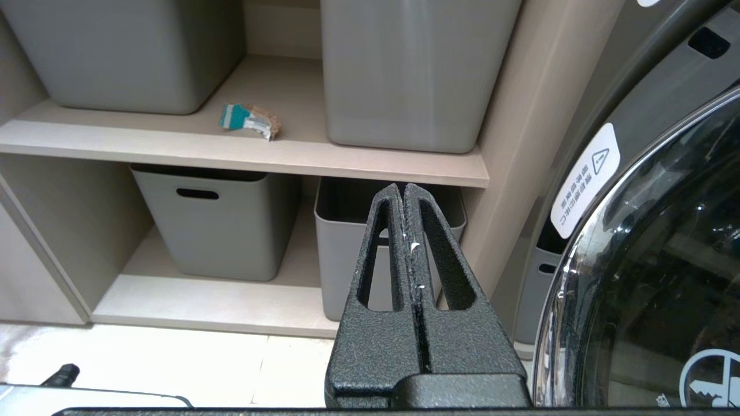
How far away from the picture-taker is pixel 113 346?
30.71 inches

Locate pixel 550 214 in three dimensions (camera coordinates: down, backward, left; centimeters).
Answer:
(0.4, -37.8, -18.5)

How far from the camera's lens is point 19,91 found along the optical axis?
59.5cm

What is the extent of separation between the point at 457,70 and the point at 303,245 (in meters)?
0.622

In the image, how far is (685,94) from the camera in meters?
0.233

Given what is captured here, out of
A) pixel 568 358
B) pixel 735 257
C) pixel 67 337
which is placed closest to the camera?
pixel 735 257

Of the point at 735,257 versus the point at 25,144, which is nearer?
the point at 735,257

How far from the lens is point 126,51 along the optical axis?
556 millimetres

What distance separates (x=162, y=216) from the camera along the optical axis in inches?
29.96

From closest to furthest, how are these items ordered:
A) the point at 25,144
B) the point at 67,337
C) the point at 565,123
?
the point at 565,123 < the point at 25,144 < the point at 67,337

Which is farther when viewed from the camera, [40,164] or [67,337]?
[67,337]

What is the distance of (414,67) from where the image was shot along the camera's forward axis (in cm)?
52.2

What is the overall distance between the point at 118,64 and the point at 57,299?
1.618 feet

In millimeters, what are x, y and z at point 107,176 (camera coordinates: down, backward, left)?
(-75, -806, 575)

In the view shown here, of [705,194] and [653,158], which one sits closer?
[705,194]

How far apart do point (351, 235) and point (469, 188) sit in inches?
8.94

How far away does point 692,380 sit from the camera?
218 mm

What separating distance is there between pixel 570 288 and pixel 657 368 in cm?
8.8

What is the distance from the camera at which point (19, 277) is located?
2.259 ft

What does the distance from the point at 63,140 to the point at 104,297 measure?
0.424 metres

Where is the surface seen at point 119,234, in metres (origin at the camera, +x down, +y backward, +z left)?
(0.055, -0.863, 0.585)

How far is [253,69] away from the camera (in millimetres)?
797

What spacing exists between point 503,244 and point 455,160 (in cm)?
15.2
